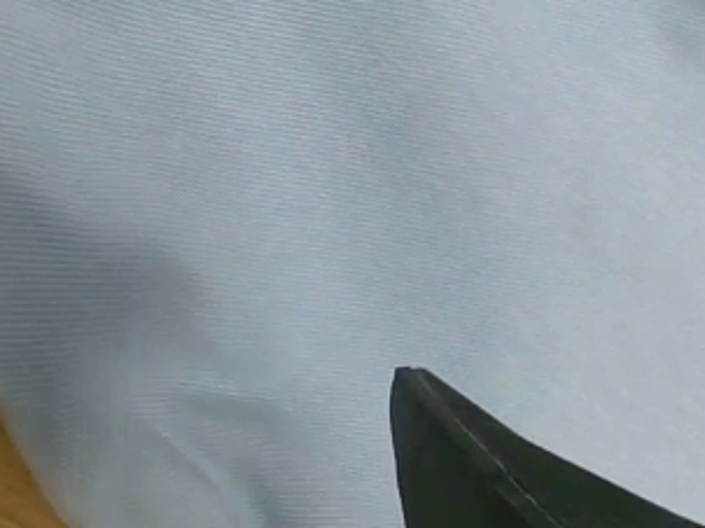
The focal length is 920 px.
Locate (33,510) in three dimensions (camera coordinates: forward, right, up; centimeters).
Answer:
(21.9, -7.9, -6.2)

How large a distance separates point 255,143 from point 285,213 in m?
0.019

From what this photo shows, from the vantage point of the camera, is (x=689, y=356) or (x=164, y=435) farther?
(x=689, y=356)

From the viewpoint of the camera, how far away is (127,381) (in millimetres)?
216

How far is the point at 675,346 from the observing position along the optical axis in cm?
25.9

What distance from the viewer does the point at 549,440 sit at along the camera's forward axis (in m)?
0.244

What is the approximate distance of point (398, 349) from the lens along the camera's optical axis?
0.237 meters

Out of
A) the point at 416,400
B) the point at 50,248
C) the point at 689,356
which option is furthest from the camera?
the point at 689,356

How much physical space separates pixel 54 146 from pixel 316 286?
0.243 feet

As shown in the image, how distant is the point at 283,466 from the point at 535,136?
0.108 m

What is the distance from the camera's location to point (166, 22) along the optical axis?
21.1 centimetres

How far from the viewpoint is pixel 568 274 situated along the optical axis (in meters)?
0.247

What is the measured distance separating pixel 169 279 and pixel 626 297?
12.1cm

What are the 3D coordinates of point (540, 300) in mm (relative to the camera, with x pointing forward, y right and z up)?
(245, 48, -9)

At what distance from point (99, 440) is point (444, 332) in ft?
0.299

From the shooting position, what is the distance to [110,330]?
0.691 ft

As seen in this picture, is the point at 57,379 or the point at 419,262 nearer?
the point at 57,379

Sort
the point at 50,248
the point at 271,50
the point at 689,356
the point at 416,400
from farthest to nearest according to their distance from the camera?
the point at 689,356 → the point at 271,50 → the point at 50,248 → the point at 416,400

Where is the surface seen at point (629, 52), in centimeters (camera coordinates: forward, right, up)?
(26.3, 7.5, 5.8)

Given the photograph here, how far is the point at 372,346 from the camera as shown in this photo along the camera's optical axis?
9.28 inches

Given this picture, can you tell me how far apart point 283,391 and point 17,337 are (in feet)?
0.222

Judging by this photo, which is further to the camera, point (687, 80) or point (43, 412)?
point (687, 80)

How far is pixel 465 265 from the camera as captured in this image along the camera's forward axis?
0.790 feet
